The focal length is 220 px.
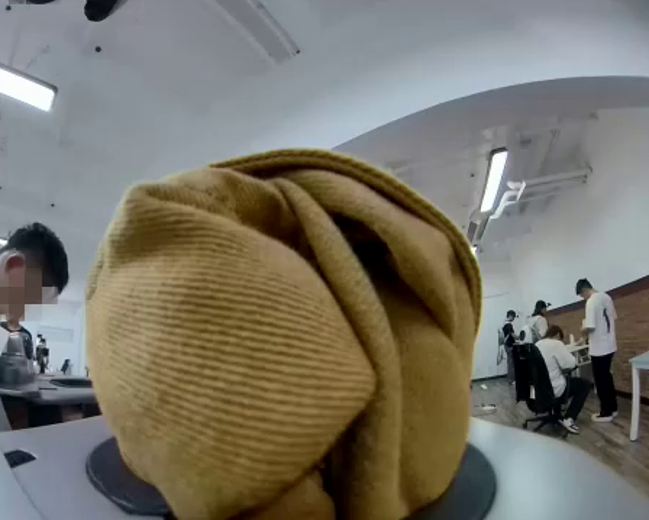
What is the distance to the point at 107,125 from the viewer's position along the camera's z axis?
149.2 cm

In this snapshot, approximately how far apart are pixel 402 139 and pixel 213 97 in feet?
6.102

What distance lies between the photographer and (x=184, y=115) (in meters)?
1.767

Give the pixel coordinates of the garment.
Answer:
(283, 338)

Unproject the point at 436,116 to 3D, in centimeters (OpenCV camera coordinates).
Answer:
(48.6, -60.5, 83.6)

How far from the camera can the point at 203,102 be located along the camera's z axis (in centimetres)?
171.5

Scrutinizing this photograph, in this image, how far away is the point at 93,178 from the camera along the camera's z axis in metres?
1.922

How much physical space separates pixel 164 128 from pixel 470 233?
179.43 inches

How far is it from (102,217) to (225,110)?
9.322 ft

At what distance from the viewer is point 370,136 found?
3.028 feet

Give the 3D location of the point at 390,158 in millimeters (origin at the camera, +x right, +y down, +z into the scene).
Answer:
(329, -495, 1049)

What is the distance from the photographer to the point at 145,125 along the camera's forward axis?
1.688 m

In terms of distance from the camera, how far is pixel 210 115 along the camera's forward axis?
73.03 inches

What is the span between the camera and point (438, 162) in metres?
2.872
